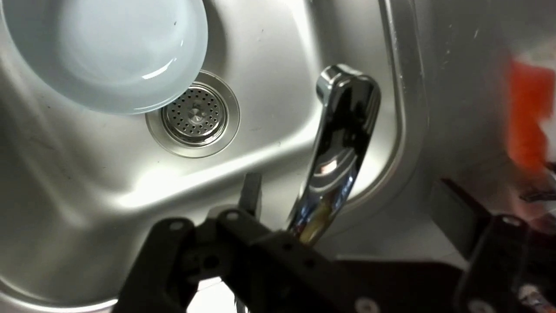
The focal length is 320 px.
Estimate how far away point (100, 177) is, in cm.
42.7
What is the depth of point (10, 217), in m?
0.34
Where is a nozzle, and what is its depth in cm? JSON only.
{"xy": [343, 131], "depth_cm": 16.3}
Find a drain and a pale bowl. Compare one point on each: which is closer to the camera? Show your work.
Drain: pixel (195, 114), depth ≈ 42.9 cm
Pale bowl: pixel (109, 57), depth ≈ 37.7 cm
Compare the depths: 37.7 < 42.9
Answer: pale bowl
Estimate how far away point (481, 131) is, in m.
0.46
